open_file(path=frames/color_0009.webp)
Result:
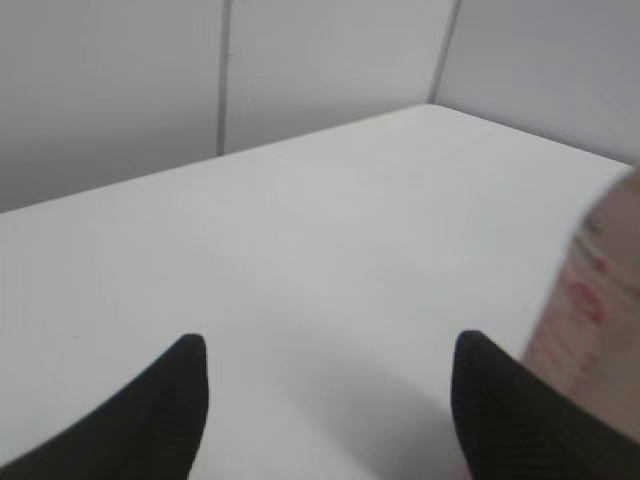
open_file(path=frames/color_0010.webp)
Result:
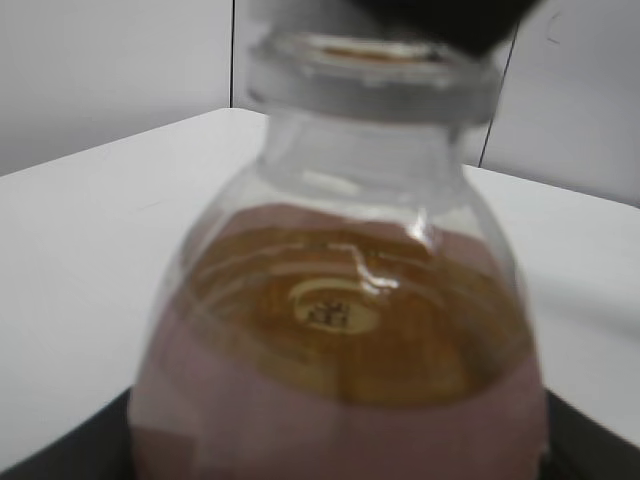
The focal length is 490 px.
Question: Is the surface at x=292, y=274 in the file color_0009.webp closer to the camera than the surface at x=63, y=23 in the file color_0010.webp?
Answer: Yes.

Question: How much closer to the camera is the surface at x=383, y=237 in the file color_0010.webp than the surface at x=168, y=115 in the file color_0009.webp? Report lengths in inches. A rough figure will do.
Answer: 4

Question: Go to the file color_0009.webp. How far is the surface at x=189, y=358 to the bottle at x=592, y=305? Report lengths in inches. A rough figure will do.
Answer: 5

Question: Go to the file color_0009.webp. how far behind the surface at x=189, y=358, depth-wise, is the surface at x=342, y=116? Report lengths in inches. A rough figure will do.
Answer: 25

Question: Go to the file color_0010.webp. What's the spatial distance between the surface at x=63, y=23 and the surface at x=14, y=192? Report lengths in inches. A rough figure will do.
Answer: 8

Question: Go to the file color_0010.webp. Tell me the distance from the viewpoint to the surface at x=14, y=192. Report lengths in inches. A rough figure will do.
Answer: 17

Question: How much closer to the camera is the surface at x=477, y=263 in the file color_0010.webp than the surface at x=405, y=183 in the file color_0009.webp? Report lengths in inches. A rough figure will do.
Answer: 5

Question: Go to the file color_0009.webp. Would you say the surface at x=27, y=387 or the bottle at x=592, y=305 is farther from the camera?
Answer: surface at x=27, y=387

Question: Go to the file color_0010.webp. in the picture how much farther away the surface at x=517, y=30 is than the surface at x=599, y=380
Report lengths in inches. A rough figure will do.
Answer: 10

